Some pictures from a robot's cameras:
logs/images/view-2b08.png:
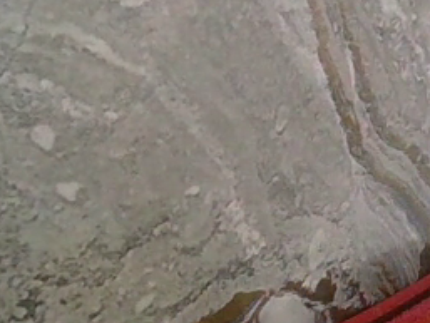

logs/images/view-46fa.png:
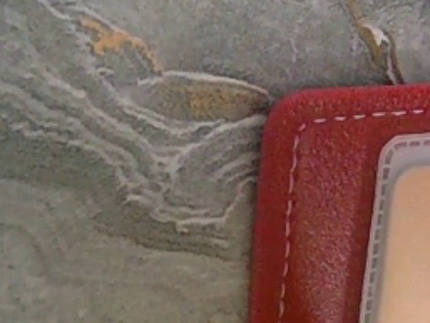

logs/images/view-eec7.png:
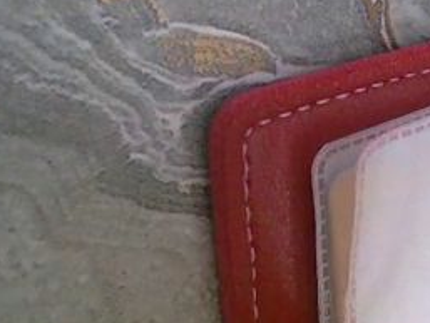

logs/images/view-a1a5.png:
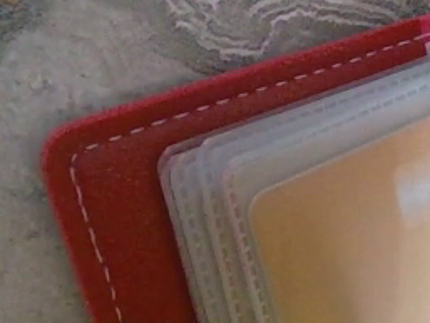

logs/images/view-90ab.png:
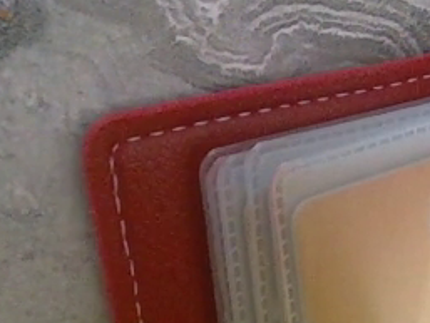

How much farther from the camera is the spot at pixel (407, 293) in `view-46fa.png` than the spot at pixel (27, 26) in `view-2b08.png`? 0.9 in.
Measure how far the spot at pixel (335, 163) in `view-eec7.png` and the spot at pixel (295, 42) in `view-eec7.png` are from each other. Roughly 0.6 in.
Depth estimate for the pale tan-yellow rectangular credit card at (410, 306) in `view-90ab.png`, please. Roughly 3.9 in.
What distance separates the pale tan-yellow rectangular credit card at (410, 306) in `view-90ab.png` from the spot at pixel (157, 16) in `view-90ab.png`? Roughly 2.3 in.
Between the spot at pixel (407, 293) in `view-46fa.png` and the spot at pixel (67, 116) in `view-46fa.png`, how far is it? Roughly 2.1 in.
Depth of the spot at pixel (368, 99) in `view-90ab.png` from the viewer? Roughly 3.7 in.
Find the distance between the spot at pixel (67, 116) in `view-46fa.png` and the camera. Roughly 2.7 in.
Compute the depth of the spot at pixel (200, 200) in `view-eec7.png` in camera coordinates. Roughly 3.1 in.
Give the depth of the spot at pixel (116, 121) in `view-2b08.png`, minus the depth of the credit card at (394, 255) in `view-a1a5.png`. -0.8 in.
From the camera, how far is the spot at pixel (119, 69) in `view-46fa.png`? Roughly 2.7 in.
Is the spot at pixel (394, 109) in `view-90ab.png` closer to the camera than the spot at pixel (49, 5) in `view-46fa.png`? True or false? False.
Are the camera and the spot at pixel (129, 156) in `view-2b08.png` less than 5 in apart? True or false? True.
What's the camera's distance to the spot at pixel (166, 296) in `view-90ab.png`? Roughly 3.5 in.
